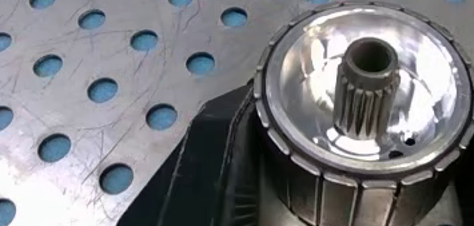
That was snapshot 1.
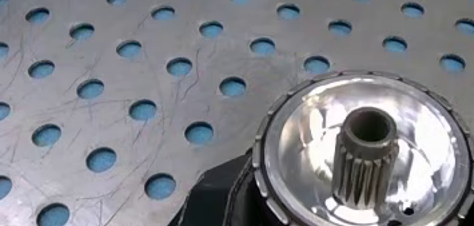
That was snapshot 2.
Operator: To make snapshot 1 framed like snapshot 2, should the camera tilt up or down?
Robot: Up
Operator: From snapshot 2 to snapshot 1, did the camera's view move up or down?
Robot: Down
